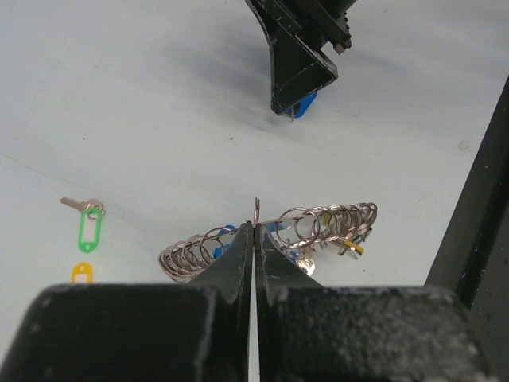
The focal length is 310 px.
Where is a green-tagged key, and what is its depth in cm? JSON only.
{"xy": [92, 215], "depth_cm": 34.4}
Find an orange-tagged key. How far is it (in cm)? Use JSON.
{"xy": [82, 272], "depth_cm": 32.5}
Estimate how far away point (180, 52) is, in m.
0.406
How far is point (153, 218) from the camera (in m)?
0.339
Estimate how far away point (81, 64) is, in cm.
41.3
